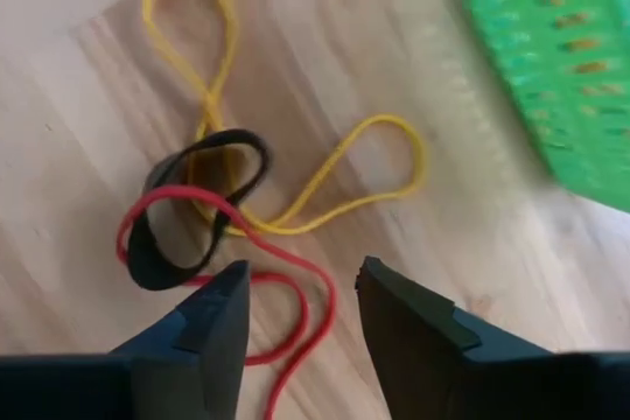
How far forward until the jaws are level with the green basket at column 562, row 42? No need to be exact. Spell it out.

twenty millimetres

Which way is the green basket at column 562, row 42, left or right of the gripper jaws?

right

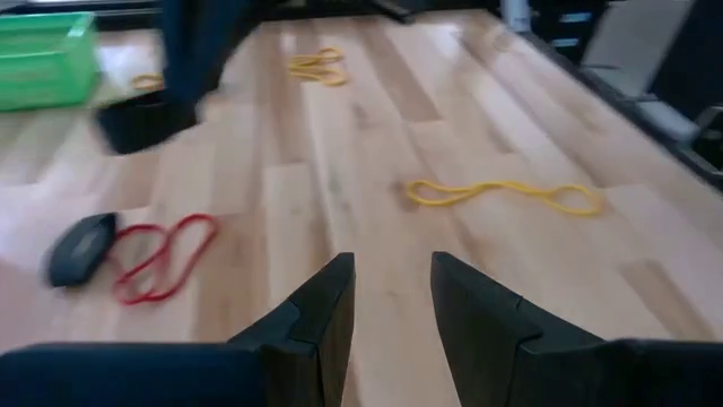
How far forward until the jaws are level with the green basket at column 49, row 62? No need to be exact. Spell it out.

two hundred sixty-five millimetres

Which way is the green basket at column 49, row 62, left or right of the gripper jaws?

left

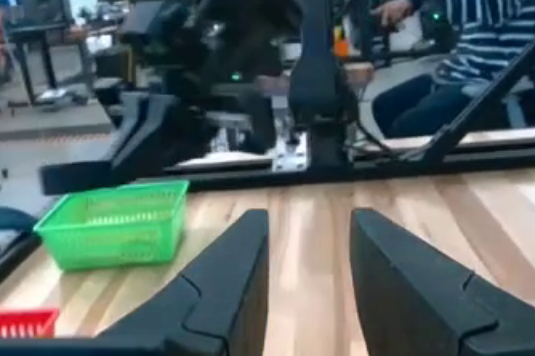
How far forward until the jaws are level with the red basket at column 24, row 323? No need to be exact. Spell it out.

two hundred twenty-four millimetres

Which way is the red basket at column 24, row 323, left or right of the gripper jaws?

left

